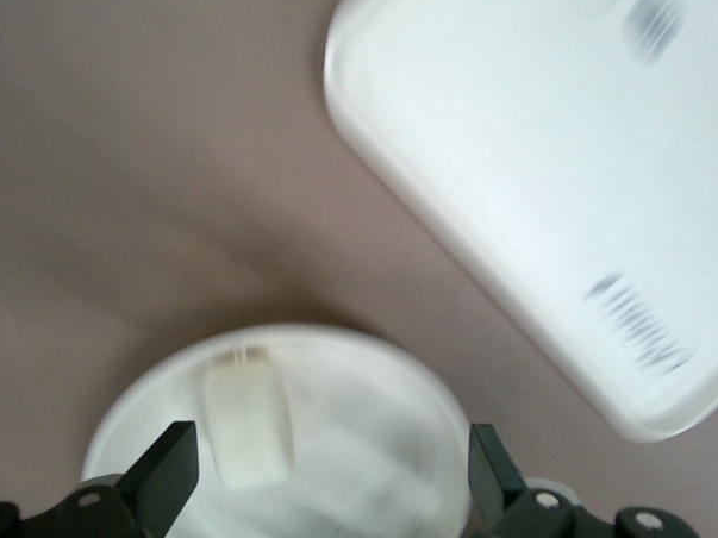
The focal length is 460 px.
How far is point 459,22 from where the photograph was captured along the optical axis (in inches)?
7.91

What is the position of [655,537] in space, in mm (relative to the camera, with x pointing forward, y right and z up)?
(90, 59, -54)

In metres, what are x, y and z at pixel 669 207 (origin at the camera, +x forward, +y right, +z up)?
(0.240, 0.164, 0.032)

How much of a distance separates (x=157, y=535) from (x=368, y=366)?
0.432 ft

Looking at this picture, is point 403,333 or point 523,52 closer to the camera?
point 523,52

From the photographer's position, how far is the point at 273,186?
0.697ft

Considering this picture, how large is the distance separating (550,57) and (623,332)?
0.15 metres

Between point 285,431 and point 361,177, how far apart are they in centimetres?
12.9

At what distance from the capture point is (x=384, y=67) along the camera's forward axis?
0.20 meters

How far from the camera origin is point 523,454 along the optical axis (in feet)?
0.90

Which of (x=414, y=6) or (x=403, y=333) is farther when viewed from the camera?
(x=403, y=333)

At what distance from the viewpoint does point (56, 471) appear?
0.24 meters

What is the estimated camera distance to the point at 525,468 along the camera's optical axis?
0.913ft

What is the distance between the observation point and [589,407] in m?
0.27

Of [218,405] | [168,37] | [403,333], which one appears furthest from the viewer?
[403,333]

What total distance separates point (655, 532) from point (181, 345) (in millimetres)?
201

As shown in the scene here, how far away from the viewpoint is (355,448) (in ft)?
0.82

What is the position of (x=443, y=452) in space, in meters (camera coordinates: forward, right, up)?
(0.255, 0.047, -0.103)

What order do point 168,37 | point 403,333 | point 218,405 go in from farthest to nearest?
point 403,333 > point 218,405 > point 168,37

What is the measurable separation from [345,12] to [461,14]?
1.99 inches

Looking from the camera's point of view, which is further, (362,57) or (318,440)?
(318,440)

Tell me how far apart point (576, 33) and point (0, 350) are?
0.30 m

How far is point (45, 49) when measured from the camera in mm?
185
